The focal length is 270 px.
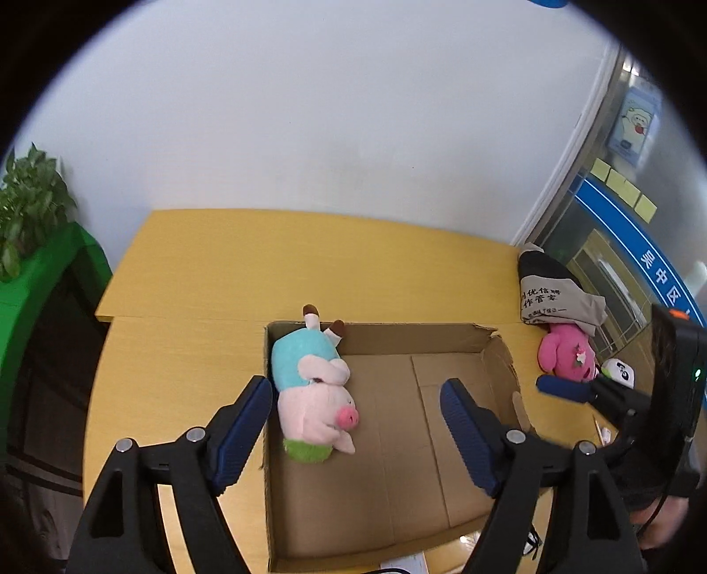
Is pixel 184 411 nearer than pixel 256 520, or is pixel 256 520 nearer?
pixel 256 520

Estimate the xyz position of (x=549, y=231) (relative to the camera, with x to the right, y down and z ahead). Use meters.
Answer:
(0.803, -0.305, 0.868)

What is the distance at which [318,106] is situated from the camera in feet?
1.682

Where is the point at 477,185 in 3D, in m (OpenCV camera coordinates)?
(0.402, -0.391, 0.757)

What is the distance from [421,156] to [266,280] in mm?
537

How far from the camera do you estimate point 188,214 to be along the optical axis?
596 mm

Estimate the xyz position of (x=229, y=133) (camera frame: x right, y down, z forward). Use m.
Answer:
(-0.298, -0.416, 0.508)

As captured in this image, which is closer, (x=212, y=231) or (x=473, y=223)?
(x=212, y=231)

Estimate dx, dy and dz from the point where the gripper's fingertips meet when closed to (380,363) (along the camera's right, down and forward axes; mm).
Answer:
(47, 66, 335)

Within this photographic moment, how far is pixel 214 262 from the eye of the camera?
518 mm

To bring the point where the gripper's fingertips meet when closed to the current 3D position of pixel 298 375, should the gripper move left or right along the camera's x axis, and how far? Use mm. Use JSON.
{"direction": "left", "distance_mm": 64}

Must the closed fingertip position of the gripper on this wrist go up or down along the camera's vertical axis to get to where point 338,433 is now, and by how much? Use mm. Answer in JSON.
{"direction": "down", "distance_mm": 112}

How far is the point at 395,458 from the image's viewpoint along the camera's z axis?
361 millimetres

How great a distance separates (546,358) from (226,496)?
0.719 meters

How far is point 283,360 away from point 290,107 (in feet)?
1.850

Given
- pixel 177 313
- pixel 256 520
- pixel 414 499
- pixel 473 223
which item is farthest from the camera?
pixel 473 223

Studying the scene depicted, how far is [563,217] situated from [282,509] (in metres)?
1.222

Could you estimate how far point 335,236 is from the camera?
0.668 meters

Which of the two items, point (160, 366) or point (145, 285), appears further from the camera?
point (145, 285)

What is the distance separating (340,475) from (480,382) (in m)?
0.325

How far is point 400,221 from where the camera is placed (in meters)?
0.838

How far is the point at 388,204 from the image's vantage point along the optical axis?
78.7 cm

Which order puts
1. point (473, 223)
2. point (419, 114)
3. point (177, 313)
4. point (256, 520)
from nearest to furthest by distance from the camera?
1. point (256, 520)
2. point (177, 313)
3. point (419, 114)
4. point (473, 223)

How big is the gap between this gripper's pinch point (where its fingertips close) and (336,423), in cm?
18.8

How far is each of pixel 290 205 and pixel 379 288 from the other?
37.3cm

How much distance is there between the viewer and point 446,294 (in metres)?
0.637

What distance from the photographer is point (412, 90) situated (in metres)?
0.507
